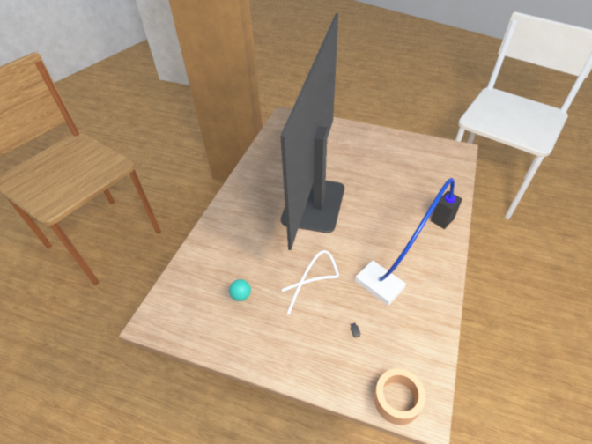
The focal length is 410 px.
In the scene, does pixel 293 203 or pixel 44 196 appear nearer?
pixel 293 203

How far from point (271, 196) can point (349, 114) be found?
1702 millimetres

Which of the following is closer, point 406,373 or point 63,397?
point 406,373

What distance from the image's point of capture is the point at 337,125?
156.4 cm

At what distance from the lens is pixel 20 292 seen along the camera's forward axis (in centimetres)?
193.7

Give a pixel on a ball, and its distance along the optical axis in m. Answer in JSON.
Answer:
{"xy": [240, 290], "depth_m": 1.027}

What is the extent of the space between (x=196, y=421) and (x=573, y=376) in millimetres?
1497

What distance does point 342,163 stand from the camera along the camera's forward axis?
4.646 ft

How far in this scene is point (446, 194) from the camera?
1.17 m

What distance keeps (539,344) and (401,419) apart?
118.8cm

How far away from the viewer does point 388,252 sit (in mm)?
1155

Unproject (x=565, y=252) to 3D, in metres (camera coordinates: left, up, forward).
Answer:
(-1.362, -0.154, 1.989)

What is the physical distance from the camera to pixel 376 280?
3.491 ft

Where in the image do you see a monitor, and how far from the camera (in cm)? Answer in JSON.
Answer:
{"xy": [311, 149], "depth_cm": 105.5}

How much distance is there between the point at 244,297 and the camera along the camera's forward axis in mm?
1035

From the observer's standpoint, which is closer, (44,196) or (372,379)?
(372,379)

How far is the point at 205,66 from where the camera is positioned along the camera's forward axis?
184.2 cm

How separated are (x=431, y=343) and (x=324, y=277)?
0.32 m

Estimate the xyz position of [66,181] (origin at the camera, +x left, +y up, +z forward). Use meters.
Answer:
(0.960, 0.168, 1.745)
